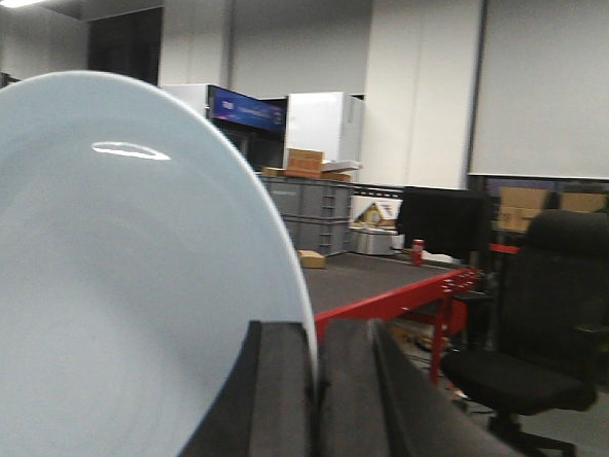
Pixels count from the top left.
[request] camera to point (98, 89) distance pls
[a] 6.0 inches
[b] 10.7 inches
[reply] a
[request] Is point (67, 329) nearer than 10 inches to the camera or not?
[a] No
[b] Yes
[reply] b
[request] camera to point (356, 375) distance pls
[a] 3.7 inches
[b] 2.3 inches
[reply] a
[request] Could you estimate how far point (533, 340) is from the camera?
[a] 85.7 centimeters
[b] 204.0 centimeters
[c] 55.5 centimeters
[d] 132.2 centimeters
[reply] b
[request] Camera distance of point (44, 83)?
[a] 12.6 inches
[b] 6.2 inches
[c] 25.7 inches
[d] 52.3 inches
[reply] b
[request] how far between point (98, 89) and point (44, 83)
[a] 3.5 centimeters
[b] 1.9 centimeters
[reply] b
